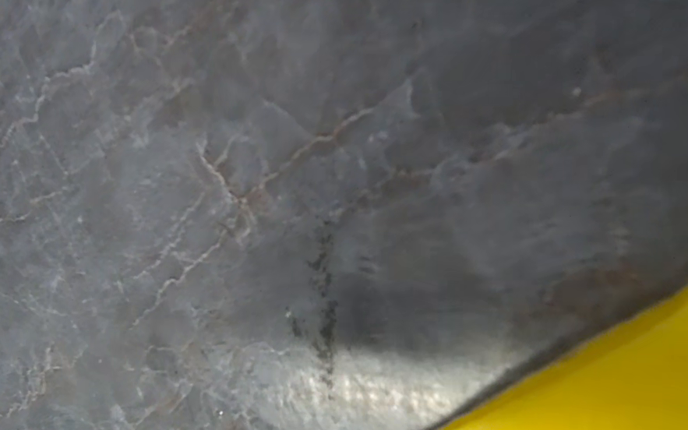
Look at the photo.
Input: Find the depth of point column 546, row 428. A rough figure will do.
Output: ~9 cm
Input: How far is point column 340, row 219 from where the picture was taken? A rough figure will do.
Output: ~10 cm
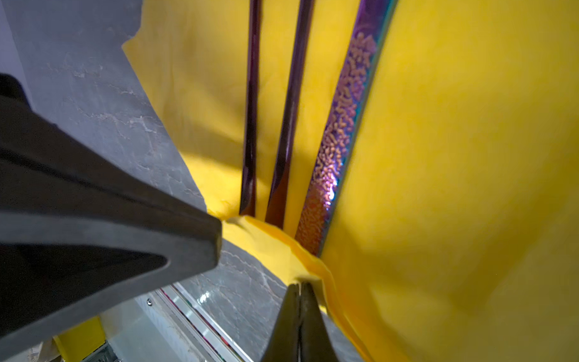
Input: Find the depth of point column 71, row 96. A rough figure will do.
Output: ~26 cm
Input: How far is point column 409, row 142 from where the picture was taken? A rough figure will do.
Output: ~6 cm
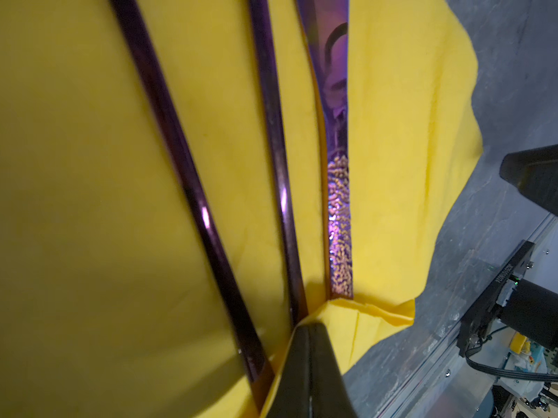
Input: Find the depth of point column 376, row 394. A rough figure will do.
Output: ~17 cm
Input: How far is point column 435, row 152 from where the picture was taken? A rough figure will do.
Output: ~10 cm
